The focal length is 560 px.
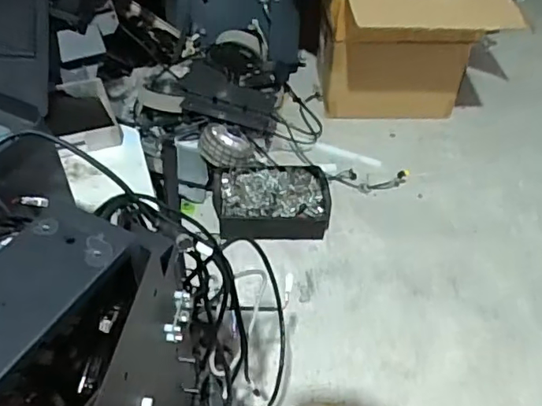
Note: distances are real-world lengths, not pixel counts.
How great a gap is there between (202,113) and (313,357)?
0.64 m

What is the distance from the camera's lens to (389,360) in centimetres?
100.4

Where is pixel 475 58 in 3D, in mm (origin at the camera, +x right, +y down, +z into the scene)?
(639, -452, 1746)

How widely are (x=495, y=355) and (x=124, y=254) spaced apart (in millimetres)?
825

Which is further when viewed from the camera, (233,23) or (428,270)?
(233,23)

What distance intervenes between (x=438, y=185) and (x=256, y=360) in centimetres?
62.7

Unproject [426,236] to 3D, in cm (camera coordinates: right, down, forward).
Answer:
(33.1, 7.1, 119.0)

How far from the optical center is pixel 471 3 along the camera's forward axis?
118.5 centimetres

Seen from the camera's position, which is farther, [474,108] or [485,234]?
[474,108]

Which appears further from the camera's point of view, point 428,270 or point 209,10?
point 209,10

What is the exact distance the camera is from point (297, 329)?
105.4cm

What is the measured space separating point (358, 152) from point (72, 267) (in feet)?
3.47

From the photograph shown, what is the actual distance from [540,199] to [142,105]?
98.5 centimetres

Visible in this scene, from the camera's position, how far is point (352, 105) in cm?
145.4

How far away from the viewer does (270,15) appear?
1.52 m

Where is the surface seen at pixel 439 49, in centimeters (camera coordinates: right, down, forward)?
(41.3, -37.8, 137.1)

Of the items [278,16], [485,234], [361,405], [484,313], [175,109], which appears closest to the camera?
[361,405]

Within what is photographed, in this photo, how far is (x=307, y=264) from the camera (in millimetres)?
1181

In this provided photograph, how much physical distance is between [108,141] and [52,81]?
22.1cm

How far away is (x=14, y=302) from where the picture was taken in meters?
0.38

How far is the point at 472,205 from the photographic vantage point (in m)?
1.25

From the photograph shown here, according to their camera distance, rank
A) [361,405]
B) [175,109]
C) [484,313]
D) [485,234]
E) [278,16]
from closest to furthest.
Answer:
1. [361,405]
2. [484,313]
3. [485,234]
4. [175,109]
5. [278,16]

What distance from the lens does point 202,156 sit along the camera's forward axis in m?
1.32
